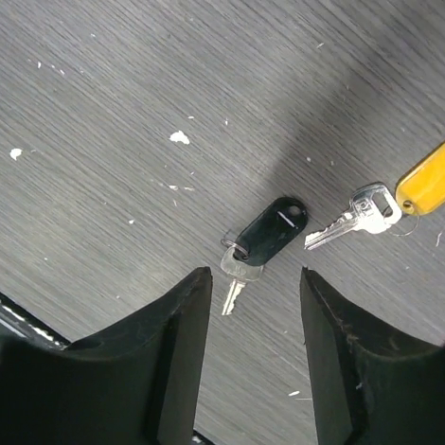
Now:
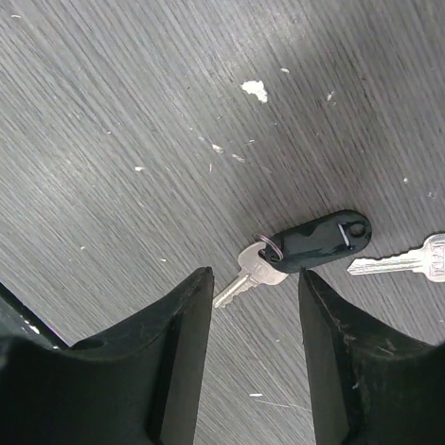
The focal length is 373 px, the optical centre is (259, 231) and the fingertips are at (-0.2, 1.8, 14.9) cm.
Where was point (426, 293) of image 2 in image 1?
[378, 245]
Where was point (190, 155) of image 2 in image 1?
[159, 199]
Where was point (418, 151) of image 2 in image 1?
[305, 134]
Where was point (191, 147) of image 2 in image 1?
[157, 193]
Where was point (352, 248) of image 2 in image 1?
[298, 227]
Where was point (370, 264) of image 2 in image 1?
[319, 236]
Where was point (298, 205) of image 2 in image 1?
[244, 208]
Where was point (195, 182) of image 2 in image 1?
[170, 217]
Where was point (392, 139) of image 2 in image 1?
[282, 133]
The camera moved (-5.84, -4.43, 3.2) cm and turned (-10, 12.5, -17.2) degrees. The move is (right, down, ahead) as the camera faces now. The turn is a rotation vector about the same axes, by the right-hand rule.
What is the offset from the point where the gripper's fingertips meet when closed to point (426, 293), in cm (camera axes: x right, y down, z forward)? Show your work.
In image 1: (378, 245)
Lens distortion: small
With the camera's turn undone = (378, 245) rotated by (10, -12.5, 17.2) degrees = (295, 203)
Shift in x = 295 − 426 = -131 px
Pixels from centre = 295 − 259 = 36 px
Depth = (focal length × move right − pixels from centre × move ahead) / shift = (373 × (-5.84) − 36 × 3.2) / (-131) = (-2178.32 − 115.2) / (-131) = -2293.52 / (-131) = 17.5 cm
Right of the camera = (x − centre x) × depth / focal length = (426 − 259) × 17.5 / 373 = 7.8 cm
Down from the camera = (y − centre y) × depth / focal length = (293 − 231) × 17.5 / 373 = 2.9 cm
From the fingertips = (right, down, depth) − fingertips = (7.8, 2.9, 17.5) − (-0.2, 1.8, 14.9) = (8.0, 1.1, 2.6) cm
Between the fingers? no
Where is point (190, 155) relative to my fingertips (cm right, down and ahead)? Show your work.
In image 1: (159, 199)
Lens distortion: small
With the camera's turn undone = (159, 199) rotated by (10, -12.5, 17.2) degrees = (87, 81)
Shift in x = 87 − 190 = -103 px
Pixels from centre = 87 − 259 = -172 px
Depth = (focal length × move right − pixels from centre × move ahead) / shift = (373 × (-5.84) − (-172) × 3.2) / (-103) = (-2178.32 − (-550.4)) / (-103) = -1627.92 / (-103) = 15.8 cm
Right of the camera = (x − centre x) × depth / focal length = (190 − 259) × 15.8 / 373 = -2.9 cm
Down from the camera = (y − centre y) × depth / focal length = (155 − 231) × 15.8 / 373 = -3.2 cm
From the fingertips = (right, down, depth) − fingertips = (-2.9, -3.2, 15.8) − (-0.2, 1.8, 14.9) = (-2.7, -5.0, 0.9) cm
Between the fingers? no
